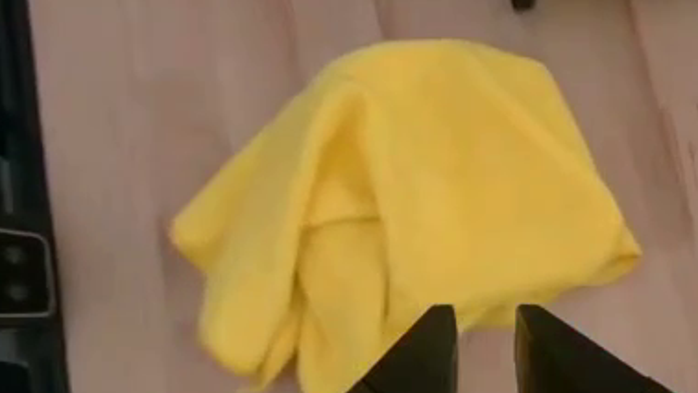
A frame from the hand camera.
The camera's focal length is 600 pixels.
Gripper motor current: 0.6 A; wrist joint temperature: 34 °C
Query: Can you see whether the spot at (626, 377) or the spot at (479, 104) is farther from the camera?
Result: the spot at (479, 104)
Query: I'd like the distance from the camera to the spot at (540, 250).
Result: 26.2cm
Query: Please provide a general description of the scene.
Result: A crumpled yellow cloth lies on a pale, wood-grained surface. Two dark gripper fingers are visible at the bottom edge of the view, and part of a black object runs along the left edge.
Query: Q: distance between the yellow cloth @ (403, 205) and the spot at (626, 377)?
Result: 20.2cm
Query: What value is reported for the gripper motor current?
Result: The reported gripper motor current is 0.6 A.
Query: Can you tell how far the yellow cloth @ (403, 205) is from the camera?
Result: 27.2cm
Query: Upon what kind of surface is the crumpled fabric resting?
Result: The crumpled fabric is resting on a light wooden surface.
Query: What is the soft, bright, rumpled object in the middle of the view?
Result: A yellow cloth
